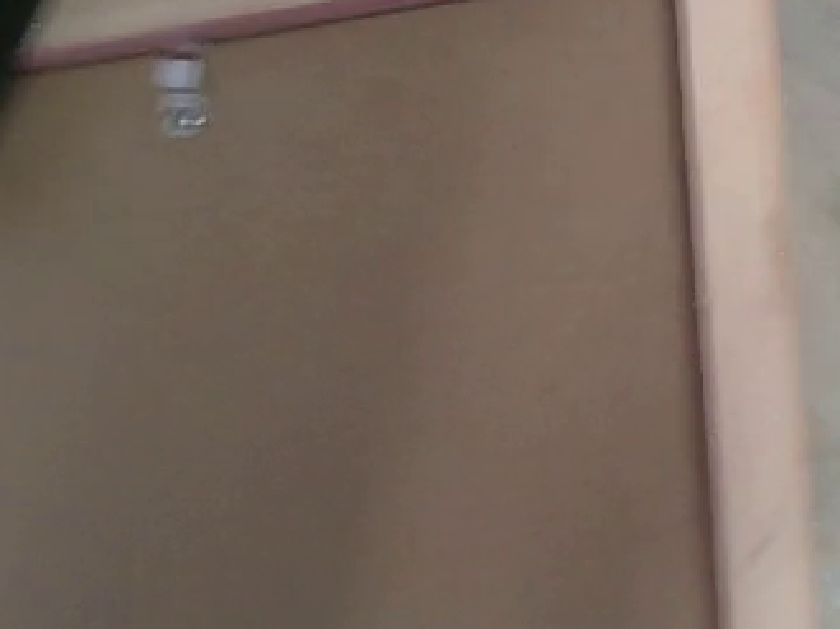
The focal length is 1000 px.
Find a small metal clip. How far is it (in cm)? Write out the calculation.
Pixel: (179, 72)
Edge pixels: (178, 52), (183, 136)
Size in pixels = √((183 − 178)² + (136 − 52)²) = 84 px
True size ≈ 1.6 cm
Distance = focal length × true size ÷ size in pixels = 1000 × 1.6 ÷ 84 = 19.0 cm
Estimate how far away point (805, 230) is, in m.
0.264
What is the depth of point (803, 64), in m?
0.273
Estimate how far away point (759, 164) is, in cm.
17.4
